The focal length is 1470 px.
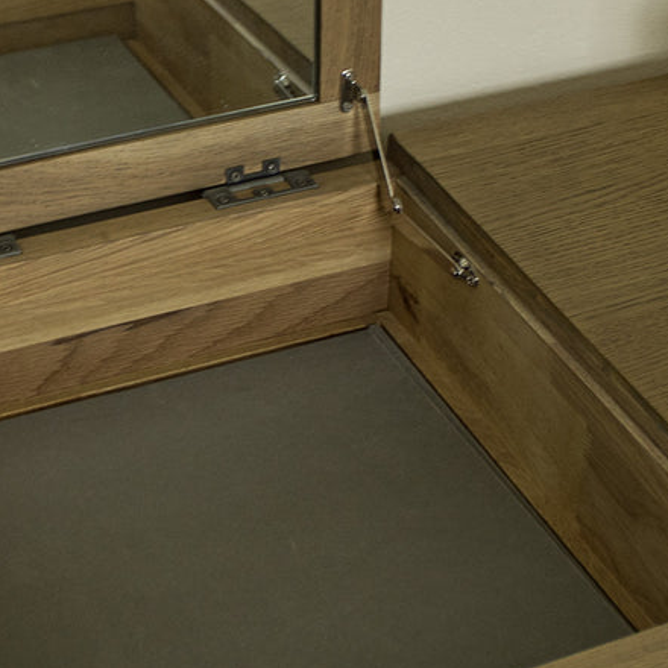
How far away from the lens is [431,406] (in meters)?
1.20

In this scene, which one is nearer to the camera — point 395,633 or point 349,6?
point 395,633

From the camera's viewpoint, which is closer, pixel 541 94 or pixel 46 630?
pixel 46 630

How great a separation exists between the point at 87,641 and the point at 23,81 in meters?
0.44

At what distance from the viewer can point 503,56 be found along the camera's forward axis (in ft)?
4.35

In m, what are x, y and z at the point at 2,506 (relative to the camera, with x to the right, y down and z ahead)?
(-0.25, 0.13, 1.08)

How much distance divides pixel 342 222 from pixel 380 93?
12 cm

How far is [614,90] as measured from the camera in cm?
136

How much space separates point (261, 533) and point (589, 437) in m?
0.25

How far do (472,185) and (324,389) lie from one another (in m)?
0.21

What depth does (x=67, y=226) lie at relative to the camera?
1.17m

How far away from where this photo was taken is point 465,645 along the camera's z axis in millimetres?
991

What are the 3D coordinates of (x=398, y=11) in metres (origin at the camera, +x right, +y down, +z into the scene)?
(0.06, -0.27, 1.24)

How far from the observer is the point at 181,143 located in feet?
3.87

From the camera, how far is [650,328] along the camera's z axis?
1.05m

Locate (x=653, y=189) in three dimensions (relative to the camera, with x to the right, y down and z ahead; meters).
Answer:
(0.26, -0.12, 1.21)

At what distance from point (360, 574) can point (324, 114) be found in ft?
1.32

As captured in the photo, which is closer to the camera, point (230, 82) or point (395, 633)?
point (395, 633)

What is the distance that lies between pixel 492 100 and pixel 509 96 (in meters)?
0.02

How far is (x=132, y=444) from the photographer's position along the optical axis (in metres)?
1.15

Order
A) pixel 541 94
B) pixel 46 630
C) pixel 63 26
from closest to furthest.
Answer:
1. pixel 46 630
2. pixel 63 26
3. pixel 541 94

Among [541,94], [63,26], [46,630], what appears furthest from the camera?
[541,94]

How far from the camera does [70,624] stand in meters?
0.99
